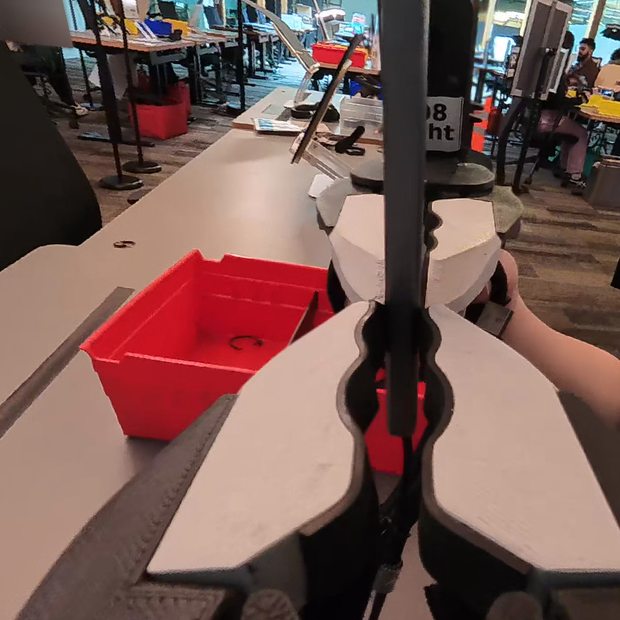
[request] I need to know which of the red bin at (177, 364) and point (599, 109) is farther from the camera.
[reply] I think point (599, 109).
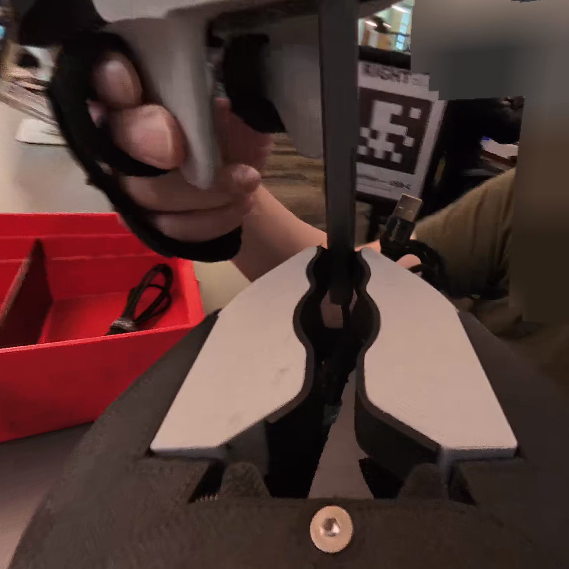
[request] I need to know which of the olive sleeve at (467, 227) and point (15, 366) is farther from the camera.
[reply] I think the olive sleeve at (467, 227).
